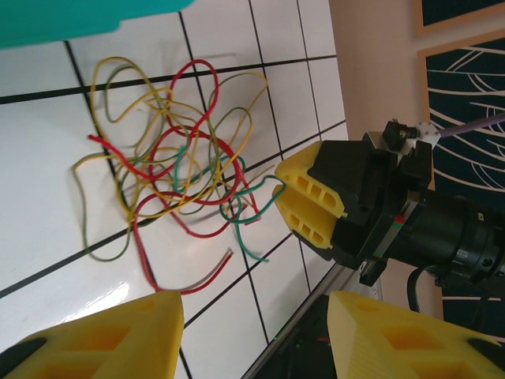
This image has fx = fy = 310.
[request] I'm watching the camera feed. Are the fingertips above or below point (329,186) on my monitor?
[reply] below
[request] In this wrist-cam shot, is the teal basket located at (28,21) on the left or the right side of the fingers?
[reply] left
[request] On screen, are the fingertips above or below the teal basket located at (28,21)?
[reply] below
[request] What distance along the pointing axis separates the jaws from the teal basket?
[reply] 3.6 cm
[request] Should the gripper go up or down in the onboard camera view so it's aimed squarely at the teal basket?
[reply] up
